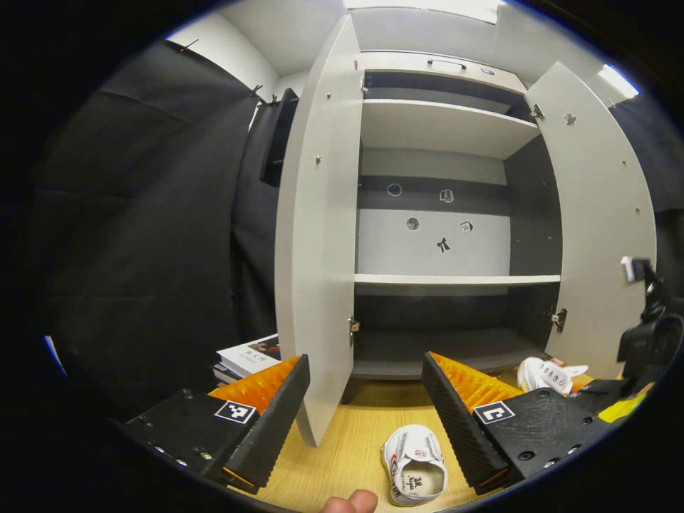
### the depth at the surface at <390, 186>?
About 642 millimetres from the camera.

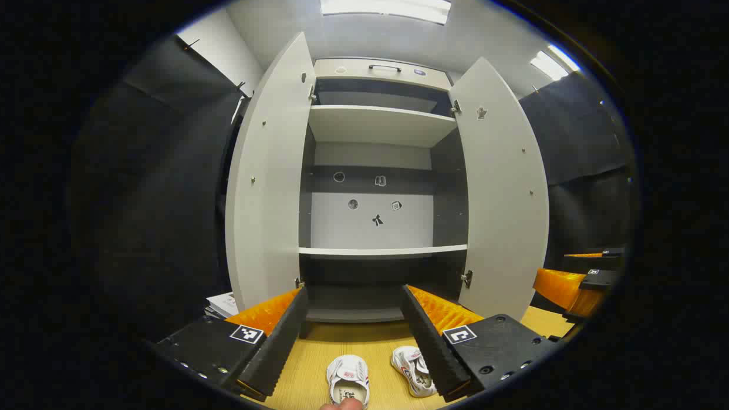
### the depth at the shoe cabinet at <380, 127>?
About 577 millimetres from the camera.

